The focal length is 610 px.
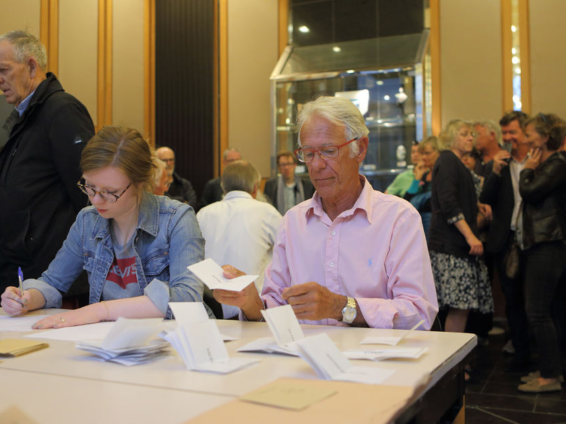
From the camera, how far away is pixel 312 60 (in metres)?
7.03

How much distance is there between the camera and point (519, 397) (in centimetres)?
366

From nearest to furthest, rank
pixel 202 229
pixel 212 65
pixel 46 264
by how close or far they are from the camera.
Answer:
pixel 46 264, pixel 202 229, pixel 212 65

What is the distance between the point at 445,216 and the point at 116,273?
96.7 inches

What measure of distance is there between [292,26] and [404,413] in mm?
7022

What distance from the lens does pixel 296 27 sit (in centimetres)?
751

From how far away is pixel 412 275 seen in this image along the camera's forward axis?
1.87m

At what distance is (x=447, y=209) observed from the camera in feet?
12.9

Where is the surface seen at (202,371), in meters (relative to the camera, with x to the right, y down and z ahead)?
(-0.17, 0.34, 1.28)

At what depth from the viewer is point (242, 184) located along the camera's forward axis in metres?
3.80

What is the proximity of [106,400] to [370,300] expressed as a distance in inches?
36.4

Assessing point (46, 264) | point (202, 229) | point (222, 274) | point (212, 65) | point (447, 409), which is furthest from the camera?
point (212, 65)

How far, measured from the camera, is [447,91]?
6.73m

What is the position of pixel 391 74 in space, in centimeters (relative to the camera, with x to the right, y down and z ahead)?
(113, -144, 638)

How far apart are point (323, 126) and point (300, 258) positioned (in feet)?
1.48

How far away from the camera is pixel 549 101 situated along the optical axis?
6359mm

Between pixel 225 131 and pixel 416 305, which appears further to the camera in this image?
pixel 225 131

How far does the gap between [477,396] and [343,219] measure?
226 cm

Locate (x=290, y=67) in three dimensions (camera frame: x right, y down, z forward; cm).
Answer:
(8, -167, 705)

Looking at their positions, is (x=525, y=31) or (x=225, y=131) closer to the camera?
(x=525, y=31)

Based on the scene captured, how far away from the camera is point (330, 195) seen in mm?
2054

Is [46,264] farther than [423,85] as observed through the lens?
No

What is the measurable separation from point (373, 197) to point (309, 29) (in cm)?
580
